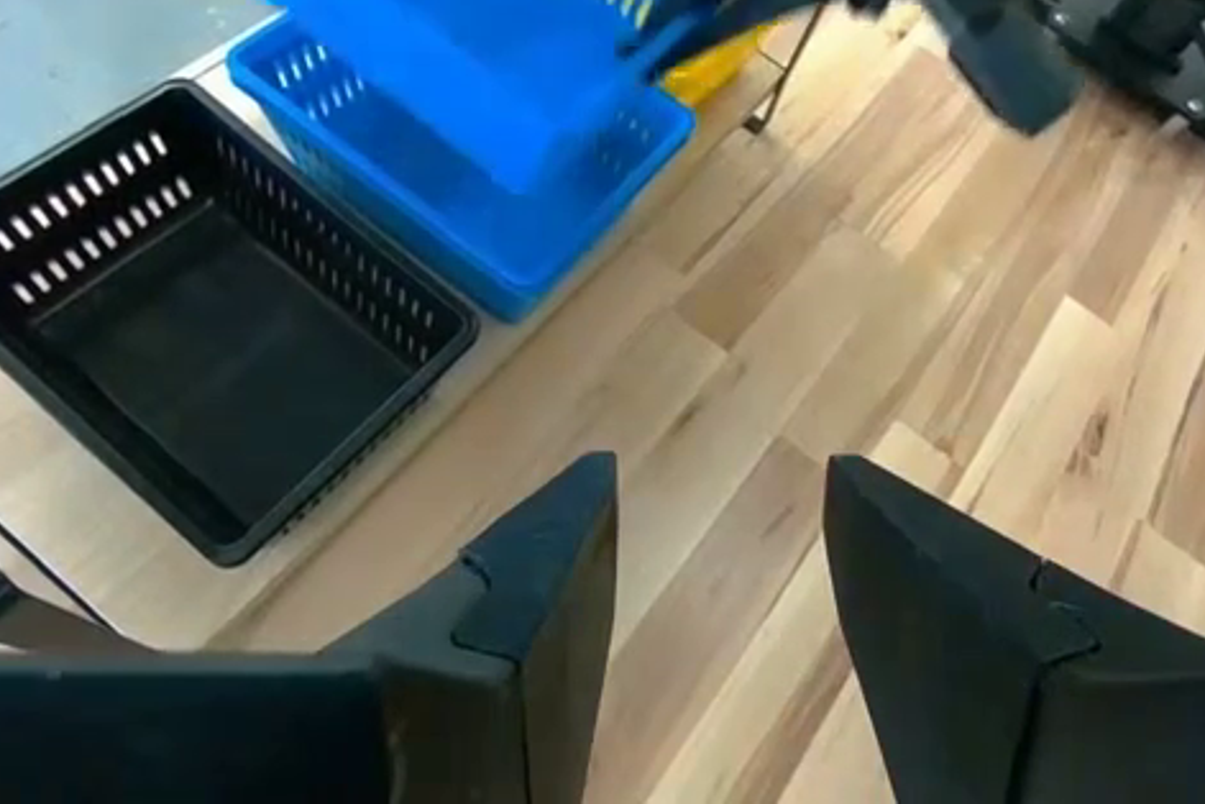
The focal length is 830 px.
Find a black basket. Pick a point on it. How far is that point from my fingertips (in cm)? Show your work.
Where the fingertips would meet: at (737, 497), depth ≈ 11.0 cm
Black basket: at (208, 318), depth ≈ 35.6 cm
Forward = object depth - fingertip depth = 35.6 - 11.0 = 24.6 cm
Right of the fingertips ≈ -20.5 cm
Down from the fingertips ≈ -3.4 cm
Straight-line distance = √(forward² + right² + down²) = √(24.6² + (-20.5)² + (-3.4)²) = 32.2 cm
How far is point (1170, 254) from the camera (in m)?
0.532
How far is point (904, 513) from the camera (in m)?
0.085
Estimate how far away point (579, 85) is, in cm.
33.6
